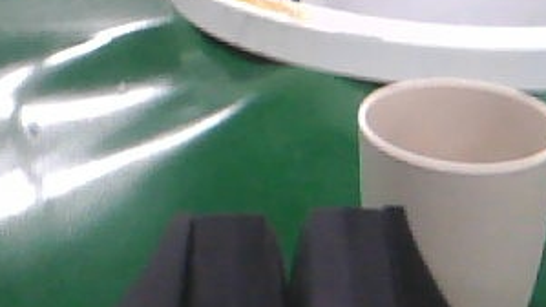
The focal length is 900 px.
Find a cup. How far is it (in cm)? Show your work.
Position in the image: (420, 161)
Edge pixels: (363, 199), (545, 236)
Size in pixels = √((545 - 363)² + (236 - 199)²) = 186 px
True size ≈ 6.9 cm
Distance from the camera = focal length · true size / size in pixels = 900 · 6.9 / 186 = 33.4 cm
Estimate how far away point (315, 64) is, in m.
0.64
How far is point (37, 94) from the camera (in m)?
0.62
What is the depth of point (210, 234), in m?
0.11
